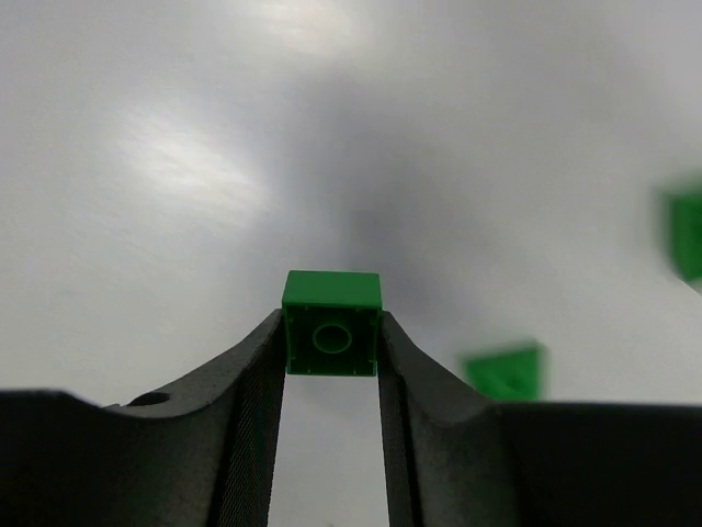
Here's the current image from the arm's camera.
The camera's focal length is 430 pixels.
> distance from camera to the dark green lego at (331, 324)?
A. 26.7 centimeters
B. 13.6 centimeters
B
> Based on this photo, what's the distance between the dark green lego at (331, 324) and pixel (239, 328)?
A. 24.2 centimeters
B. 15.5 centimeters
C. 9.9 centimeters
C
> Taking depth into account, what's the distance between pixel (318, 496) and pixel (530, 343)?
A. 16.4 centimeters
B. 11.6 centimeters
A
